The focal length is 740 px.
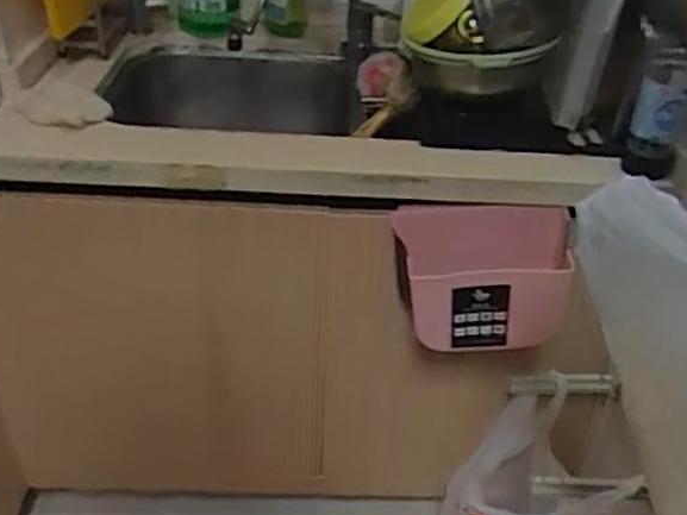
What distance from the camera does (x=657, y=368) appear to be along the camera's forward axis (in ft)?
1.497

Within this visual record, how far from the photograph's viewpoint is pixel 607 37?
3.537 feet

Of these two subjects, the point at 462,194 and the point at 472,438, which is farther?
the point at 472,438

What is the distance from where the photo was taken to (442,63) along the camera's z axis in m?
1.055

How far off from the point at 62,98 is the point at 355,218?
429mm

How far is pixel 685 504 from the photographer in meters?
0.468

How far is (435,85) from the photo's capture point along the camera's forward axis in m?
1.109

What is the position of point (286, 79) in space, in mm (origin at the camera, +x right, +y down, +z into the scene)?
(-99, -313, 1299)

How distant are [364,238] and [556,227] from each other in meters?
0.277

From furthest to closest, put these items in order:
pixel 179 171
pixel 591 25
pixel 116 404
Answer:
pixel 116 404 > pixel 591 25 > pixel 179 171

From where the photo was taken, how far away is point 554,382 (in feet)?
3.775

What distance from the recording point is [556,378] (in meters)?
1.148

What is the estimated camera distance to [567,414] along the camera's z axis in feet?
4.040

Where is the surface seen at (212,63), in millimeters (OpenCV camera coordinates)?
(-223, -332, 1276)

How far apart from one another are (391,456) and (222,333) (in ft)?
1.285

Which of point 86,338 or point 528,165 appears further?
point 86,338

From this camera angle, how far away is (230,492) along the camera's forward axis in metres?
1.460

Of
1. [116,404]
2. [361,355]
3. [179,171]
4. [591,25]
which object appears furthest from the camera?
[116,404]

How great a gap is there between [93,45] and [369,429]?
2.606 feet

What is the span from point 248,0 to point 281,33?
14.9 centimetres

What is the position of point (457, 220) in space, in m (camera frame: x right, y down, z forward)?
(0.165, -0.053, 1.052)

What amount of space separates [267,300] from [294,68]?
0.416m

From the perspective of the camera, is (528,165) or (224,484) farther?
(224,484)
